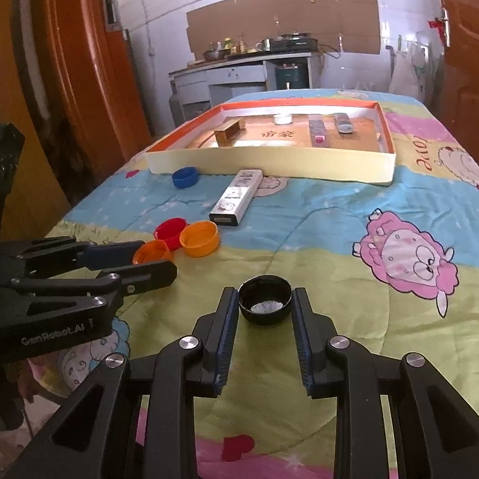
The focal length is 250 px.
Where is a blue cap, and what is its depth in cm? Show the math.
Position in the image: (184, 178)
Endpoints: (172, 182), (198, 173)
Apparent span = √((198 − 172)² + (182 − 173)²) = 28 px
Real span ≈ 3.1 cm
Depth = focal length × real span ÷ apparent span = 250 × 3.1 ÷ 28 = 27.7 cm
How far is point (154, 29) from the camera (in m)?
1.89
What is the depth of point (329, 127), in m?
0.34
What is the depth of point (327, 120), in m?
0.37
